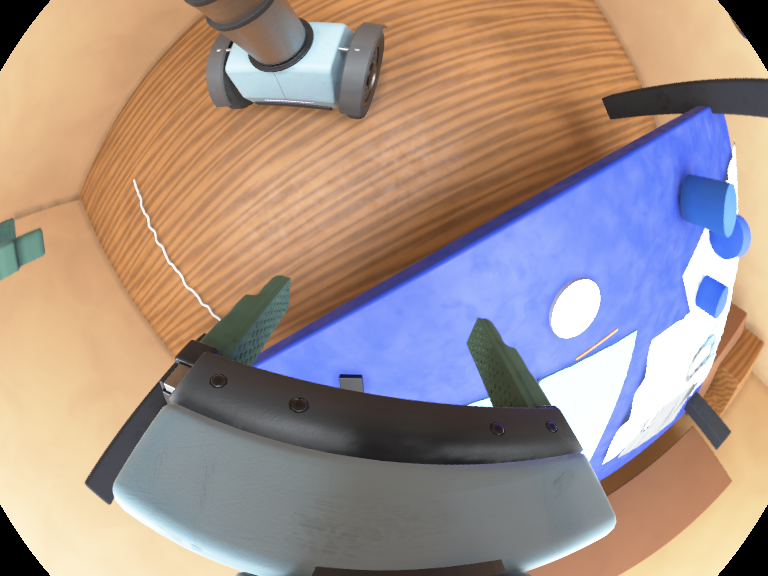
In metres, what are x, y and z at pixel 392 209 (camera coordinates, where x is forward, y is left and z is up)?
(1.031, -0.034, 0.314)

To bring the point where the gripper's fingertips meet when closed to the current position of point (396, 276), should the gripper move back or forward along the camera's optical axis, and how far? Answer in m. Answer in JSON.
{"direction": "forward", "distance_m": 0.200}

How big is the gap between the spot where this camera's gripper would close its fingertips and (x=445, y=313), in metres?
0.20

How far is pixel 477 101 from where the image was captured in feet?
2.76

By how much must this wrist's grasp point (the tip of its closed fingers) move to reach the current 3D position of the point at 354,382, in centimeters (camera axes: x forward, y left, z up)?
(21.9, 4.3, -12.4)

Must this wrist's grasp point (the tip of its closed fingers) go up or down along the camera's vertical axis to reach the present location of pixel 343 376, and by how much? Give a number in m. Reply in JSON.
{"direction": "down", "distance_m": 0.115}

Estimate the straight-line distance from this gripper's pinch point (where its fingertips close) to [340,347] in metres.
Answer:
0.23

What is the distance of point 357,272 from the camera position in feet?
3.73

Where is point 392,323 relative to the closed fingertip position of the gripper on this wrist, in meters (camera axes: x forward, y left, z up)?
(0.190, -0.011, -0.031)

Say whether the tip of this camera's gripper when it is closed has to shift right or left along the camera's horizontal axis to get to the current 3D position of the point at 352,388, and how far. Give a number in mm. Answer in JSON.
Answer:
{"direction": "left", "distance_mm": 47}

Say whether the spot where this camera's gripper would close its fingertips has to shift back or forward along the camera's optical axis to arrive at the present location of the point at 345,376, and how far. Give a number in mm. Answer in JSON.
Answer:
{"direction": "forward", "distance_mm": 219}

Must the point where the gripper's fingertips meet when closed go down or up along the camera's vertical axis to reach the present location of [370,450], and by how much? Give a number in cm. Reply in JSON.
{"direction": "down", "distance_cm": 1.9}

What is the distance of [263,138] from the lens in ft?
2.96

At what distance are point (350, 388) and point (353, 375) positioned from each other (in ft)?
0.07

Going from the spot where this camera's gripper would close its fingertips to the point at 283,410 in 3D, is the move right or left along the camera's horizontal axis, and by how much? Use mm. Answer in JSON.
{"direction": "left", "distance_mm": 22}

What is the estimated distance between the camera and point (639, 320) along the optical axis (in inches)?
13.72

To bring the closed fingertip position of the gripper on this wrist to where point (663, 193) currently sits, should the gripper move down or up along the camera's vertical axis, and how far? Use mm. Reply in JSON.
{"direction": "up", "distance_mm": 177}

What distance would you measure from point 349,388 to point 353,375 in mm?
23

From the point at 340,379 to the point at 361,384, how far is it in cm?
3.2

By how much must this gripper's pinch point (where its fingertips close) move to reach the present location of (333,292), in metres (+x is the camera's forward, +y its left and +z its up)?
(1.023, 0.226, -0.006)
